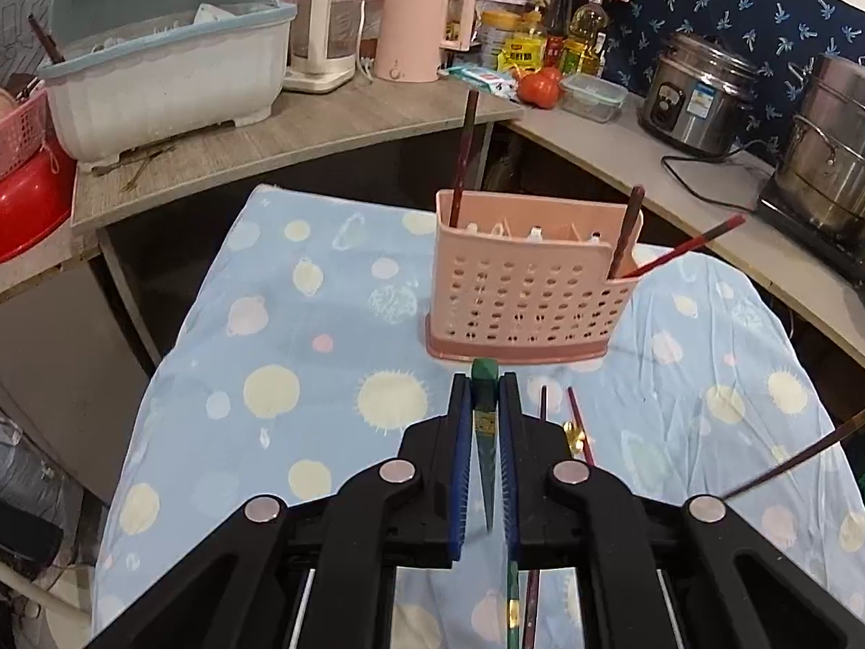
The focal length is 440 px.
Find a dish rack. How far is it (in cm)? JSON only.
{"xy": [513, 299], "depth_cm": 37.3}
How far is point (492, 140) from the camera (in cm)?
102.2
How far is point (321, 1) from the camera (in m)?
0.633
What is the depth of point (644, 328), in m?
0.484
